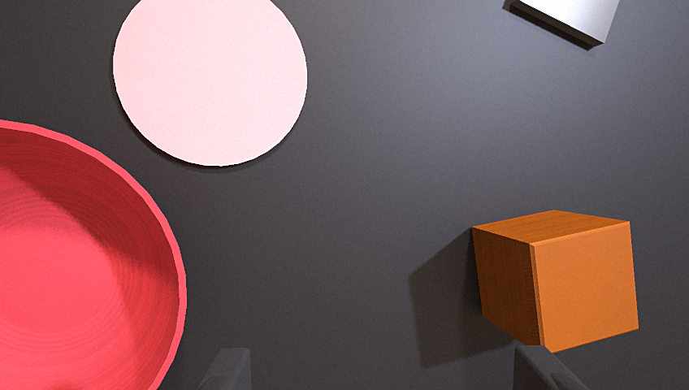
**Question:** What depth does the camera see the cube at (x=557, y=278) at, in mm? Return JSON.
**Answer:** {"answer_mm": 202}

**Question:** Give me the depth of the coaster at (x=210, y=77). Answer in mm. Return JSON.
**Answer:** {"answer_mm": 214}

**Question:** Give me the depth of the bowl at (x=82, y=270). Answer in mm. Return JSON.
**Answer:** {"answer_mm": 208}

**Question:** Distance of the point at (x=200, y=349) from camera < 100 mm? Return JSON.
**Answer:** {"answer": false}

